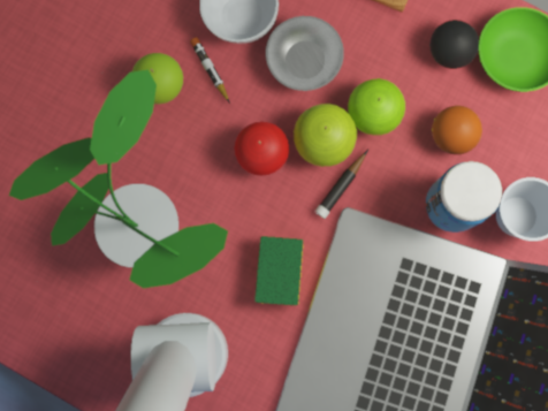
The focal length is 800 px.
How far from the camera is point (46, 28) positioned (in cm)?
114.3

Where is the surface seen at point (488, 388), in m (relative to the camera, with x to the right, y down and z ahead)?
(0.273, 0.232, 1.007)

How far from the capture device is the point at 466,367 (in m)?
1.04

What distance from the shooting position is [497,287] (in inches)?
41.51

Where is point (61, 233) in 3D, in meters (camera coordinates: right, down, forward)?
(-0.242, 0.031, 0.918)

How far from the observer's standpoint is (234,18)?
44.41 inches

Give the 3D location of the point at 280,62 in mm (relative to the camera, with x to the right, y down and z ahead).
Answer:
(9, -200, 1111)

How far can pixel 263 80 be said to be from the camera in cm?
111.9

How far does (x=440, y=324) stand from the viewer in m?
1.05

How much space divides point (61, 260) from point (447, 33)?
23.80 inches

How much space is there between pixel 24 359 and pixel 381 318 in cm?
48.0

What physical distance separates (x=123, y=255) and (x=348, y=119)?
1.104ft

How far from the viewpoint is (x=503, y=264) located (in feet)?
3.47

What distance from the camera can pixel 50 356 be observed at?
108.3 cm

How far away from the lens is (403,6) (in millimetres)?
1099
